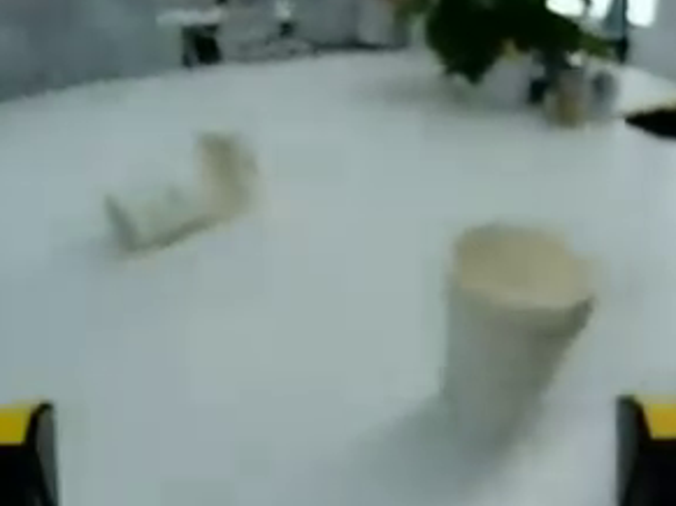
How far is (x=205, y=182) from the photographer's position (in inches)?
16.99

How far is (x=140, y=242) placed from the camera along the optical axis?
38.9cm

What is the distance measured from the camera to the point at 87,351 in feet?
0.953

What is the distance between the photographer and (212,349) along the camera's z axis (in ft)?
1.004

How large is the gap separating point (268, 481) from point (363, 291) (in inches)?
6.85

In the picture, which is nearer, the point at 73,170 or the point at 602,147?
the point at 73,170

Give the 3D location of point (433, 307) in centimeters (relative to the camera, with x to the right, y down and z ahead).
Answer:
(6.9, 4.0, 35.2)

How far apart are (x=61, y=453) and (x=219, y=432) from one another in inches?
3.50

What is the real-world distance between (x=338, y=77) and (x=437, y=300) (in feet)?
2.681

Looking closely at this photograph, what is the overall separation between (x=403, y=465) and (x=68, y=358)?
0.702 ft

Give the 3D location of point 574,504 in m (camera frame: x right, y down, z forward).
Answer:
(0.119, 0.131, 0.207)

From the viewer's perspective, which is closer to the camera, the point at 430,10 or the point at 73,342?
the point at 73,342

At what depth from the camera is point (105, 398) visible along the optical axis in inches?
10.20

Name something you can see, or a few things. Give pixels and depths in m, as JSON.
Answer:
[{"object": "tipped cups", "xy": [184, 196], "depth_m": 0.402}, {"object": "white table", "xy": [226, 391], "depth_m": 0.276}, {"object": "upright paper cup", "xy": [514, 321], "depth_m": 0.193}]

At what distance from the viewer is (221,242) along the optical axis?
42.2 centimetres

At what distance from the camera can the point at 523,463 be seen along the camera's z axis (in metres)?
0.233

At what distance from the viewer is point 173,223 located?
0.407 metres

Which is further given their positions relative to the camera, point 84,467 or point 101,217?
point 101,217
